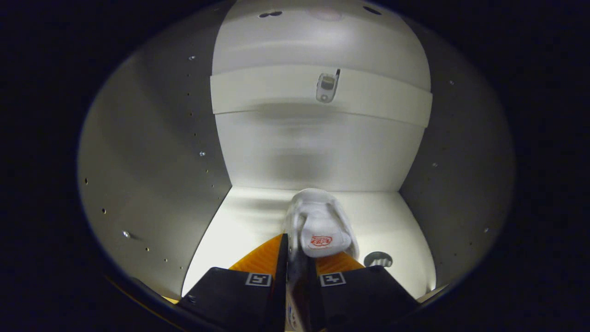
For this image, is the camera closer to the spot at pixel (x=407, y=158) or not, when compared with the spot at pixel (x=251, y=239)? Return a boolean.
false
Along the viewing direction, how far away is the small round grey disc at pixel (x=377, y=259)? Use centimeters. Round it. Digits only.
15
From the viewpoint of this shot, is the white horizontal rail at pixel (x=258, y=89) under 7 cm away? Return a boolean.
false
I'm trying to figure out if the spot at pixel (x=177, y=212) or the spot at pixel (x=339, y=164) is closer to the camera. Which?
spot at pixel (x=177, y=212)
I'd like to know the distance between the white horizontal rail at pixel (x=258, y=89) and the small round grey disc at pixel (x=377, y=259). Use centimeters. Round it. Digits only.
30
